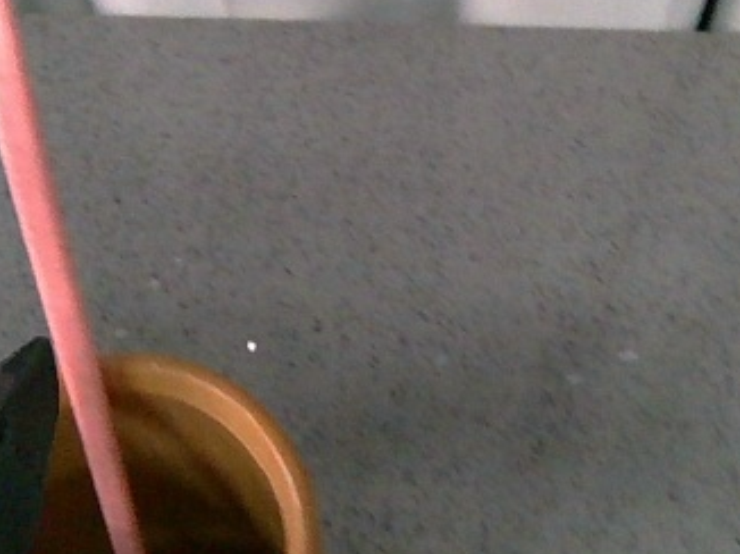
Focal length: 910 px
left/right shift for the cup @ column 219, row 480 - 3.6 centimetres to the left
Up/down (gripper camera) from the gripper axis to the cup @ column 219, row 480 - down
